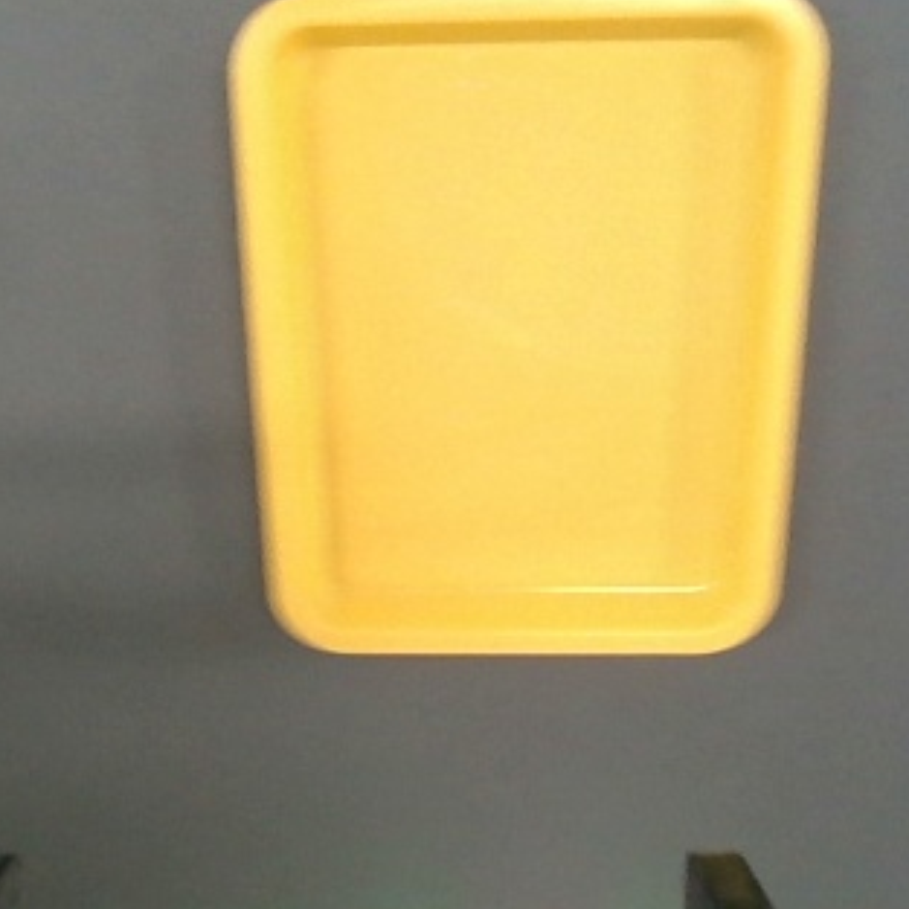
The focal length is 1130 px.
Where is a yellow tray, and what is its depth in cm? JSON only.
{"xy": [527, 201], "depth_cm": 55.2}
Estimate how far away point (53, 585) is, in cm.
64.7
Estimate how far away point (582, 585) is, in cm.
62.6
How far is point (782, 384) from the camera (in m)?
0.554
